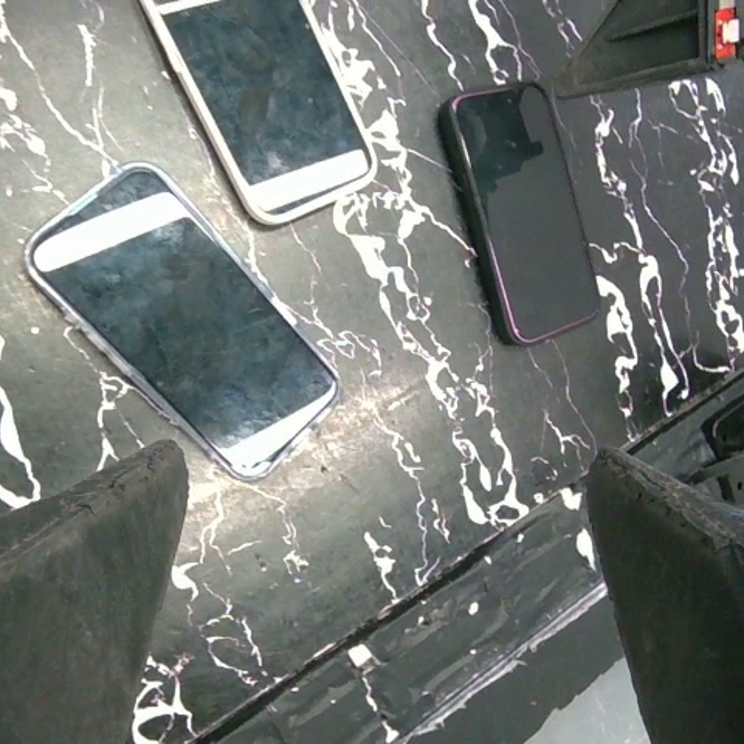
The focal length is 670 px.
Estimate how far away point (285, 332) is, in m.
0.334
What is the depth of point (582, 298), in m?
0.430
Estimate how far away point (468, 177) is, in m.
0.385
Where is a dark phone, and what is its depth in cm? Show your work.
Pixel: (496, 123)
Edges: (489, 90), (555, 336)
Span in pixels = sqrt((555 - 489)^2 + (336 - 90)^2) = 255 px
Physical span: about 15.2 cm
Distance from the camera = focal length * physical span / span in pixels = 670 * 15.2 / 255 = 39.9 cm
